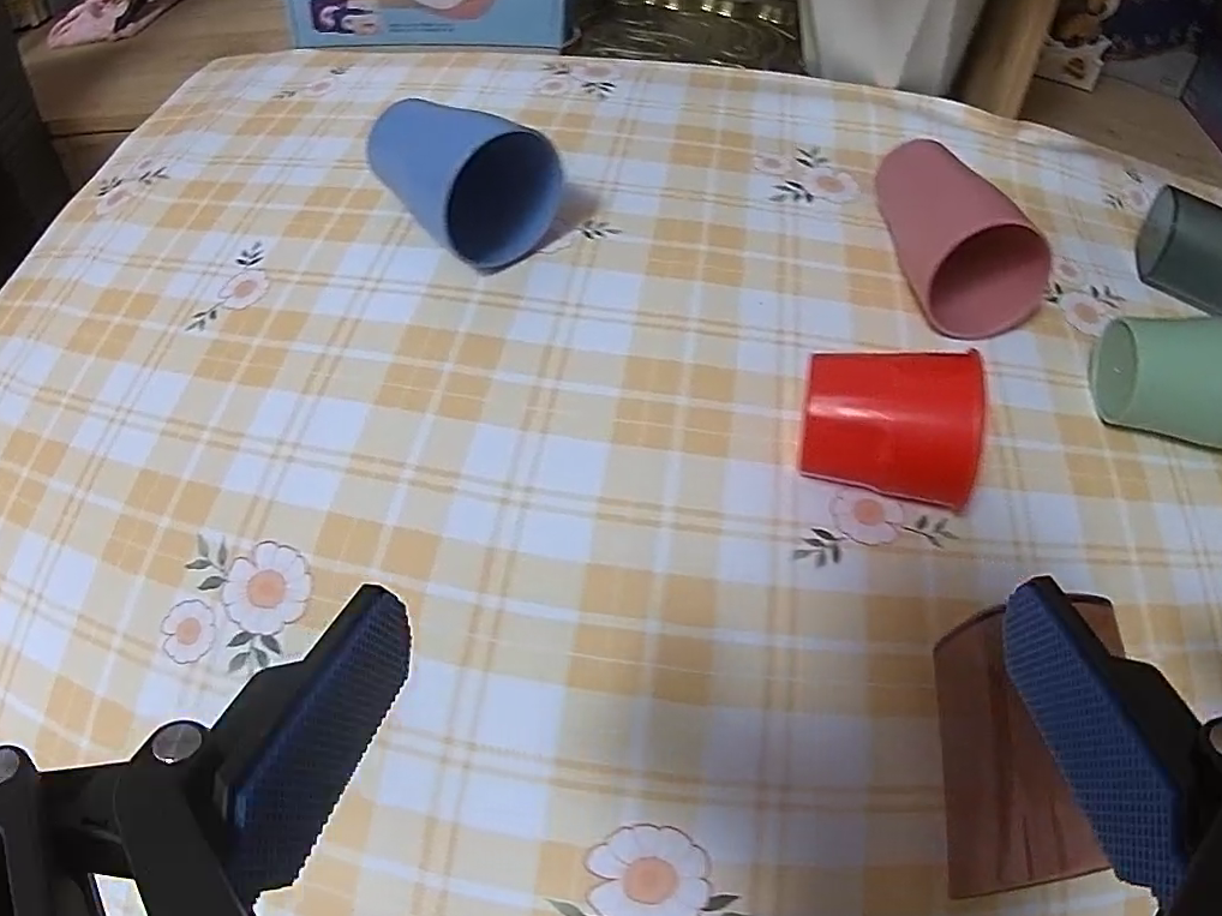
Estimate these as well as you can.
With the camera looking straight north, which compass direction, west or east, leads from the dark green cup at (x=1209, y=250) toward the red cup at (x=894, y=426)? west
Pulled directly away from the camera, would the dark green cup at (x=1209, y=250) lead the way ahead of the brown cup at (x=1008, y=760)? yes
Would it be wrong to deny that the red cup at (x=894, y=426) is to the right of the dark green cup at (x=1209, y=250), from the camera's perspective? no
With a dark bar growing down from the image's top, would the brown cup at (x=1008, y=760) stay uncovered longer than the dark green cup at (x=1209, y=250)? yes
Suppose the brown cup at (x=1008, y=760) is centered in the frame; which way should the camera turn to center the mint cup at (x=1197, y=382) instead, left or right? right
